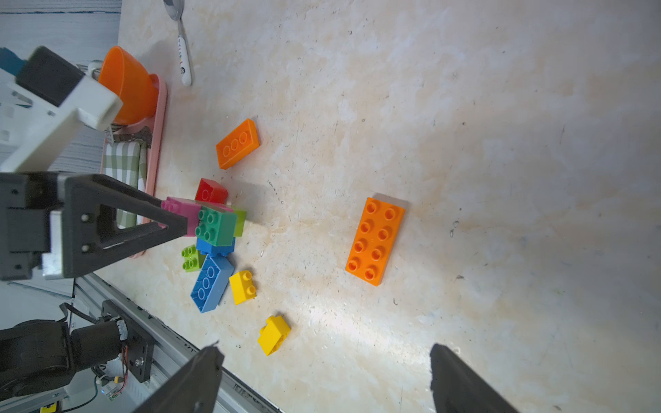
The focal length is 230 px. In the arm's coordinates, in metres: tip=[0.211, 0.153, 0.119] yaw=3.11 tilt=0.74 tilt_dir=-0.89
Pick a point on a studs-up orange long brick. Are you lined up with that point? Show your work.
Studs-up orange long brick: pixel (382, 217)
Spot straight below the gripper: (397, 295)
Gap right in the picture: about -0.008 m
Gap up in the picture: about 0.059 m
Picture right, in the arm's axes = (cos(yaw), sin(yaw)) = (cos(3.11), sin(3.11)) = (-1.000, 0.032)
Picture up, in the arm's axes = (-sin(yaw), cos(yaw)) = (-0.032, -1.000)
Move = gap right * picture right + gap up * picture up = -0.008 * (-1.000, 0.032) + 0.059 * (-0.032, -1.000) = (0.006, -0.059) m
Goal = tip + move = (0.211, 0.153) + (0.006, -0.059) = (0.217, 0.094) m
Distance to move = sqrt(0.006^2 + (-0.059)^2) = 0.059 m
Lined up (within 0.02 m)? 0.059 >= 0.02, so no
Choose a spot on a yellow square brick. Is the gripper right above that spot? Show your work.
Yellow square brick: pixel (244, 291)
Spot straight below the gripper: (397, 295)
Gap right in the picture: about -0.165 m
Gap up in the picture: about -0.013 m
Picture right, in the arm's axes = (cos(yaw), sin(yaw)) = (cos(3.11), sin(3.11)) = (-1.000, 0.032)
Picture up, in the arm's axes = (-sin(yaw), cos(yaw)) = (-0.032, -1.000)
Move = gap right * picture right + gap up * picture up = -0.165 * (-1.000, 0.032) + (-0.013) * (-0.032, -1.000) = (0.165, 0.008) m
Goal = tip + move = (0.211, 0.153) + (0.165, 0.008) = (0.376, 0.161) m
Distance to move = sqrt(0.165^2 + 0.008^2) = 0.165 m
Lined up (within 0.02 m)? 0.165 >= 0.02, so no
